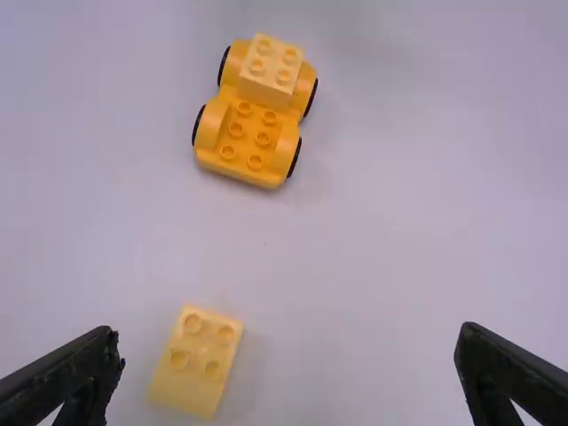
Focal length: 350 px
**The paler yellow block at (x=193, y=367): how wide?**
roughly 3 cm

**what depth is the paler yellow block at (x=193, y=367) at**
roughly 16 cm

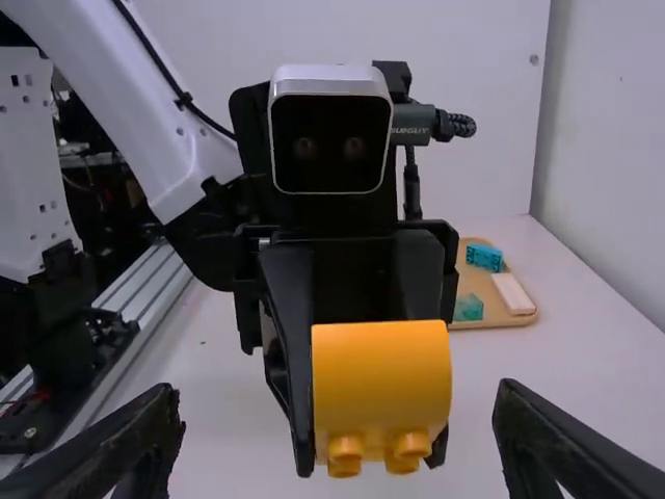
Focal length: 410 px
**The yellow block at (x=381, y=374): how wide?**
roughly 3 cm

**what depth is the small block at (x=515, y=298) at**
roughly 56 cm

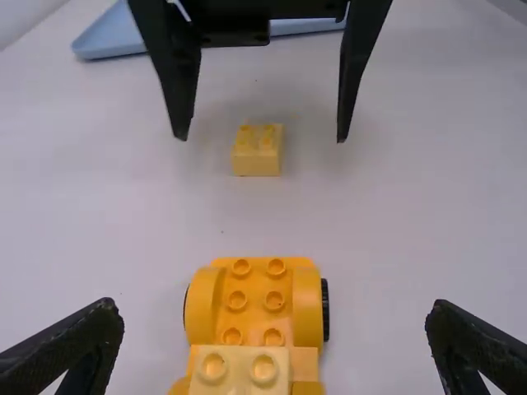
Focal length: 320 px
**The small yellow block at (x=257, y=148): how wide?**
roughly 3 cm

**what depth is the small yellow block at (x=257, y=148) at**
roughly 21 cm

